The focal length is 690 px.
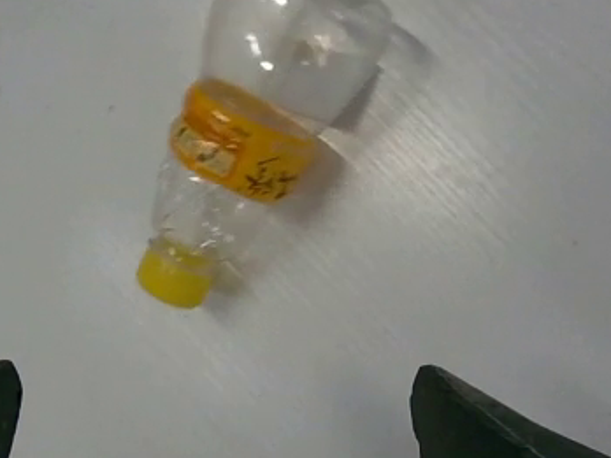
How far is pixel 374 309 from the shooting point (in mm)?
293

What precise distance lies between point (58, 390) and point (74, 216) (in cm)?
9.1

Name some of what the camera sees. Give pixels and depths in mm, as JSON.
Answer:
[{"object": "orange-label bottle", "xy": [255, 139], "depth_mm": 261}]

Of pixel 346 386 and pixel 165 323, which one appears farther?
pixel 165 323

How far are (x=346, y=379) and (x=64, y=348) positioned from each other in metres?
0.151

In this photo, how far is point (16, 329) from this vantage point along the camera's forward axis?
0.355 m

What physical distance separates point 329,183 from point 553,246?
0.093 meters

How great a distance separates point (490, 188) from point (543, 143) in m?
0.025

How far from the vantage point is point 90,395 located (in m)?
0.338

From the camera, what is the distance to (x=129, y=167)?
33.5cm

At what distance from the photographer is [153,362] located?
1.071 ft

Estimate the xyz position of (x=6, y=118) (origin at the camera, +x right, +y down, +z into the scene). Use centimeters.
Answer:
(-16.1, -6.0, 36.2)

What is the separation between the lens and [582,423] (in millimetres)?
265

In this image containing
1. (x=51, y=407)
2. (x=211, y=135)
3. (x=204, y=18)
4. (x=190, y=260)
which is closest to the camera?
(x=211, y=135)

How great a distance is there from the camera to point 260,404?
1.009 ft

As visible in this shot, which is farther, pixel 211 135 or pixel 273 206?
pixel 273 206

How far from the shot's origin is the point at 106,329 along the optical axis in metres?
0.336

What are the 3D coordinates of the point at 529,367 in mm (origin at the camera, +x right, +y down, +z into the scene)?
(86, 54, 272)
